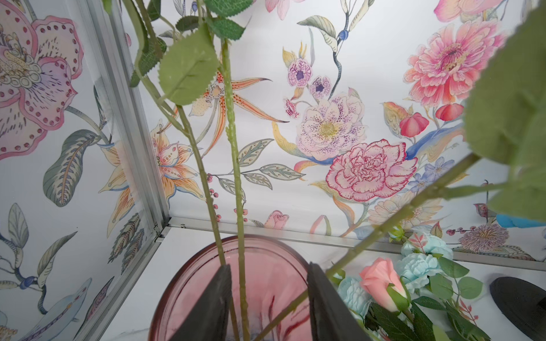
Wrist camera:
(1) Give me the depth of the spot at (173, 198). In cm, please.
Solution: 44.6
(2) Of the two, the spot at (394, 51) and the spot at (347, 138), which is closest to the camera?
Solution: spot at (394, 51)
(3) Depth ordering question: the spot at (166, 236) in front of the spot at (330, 36) relative to the camera? (Y/N)
Solution: N
(4) The spot at (138, 177) is how far from the camera? In cm, please.
Solution: 38.5
(5) Quick one: depth of the spot at (455, 66)? In cm, please.
Solution: 28.2
(6) I'd like to know the distance between the spot at (166, 236) and the spot at (173, 198). In cm, please.
Solution: 8.0
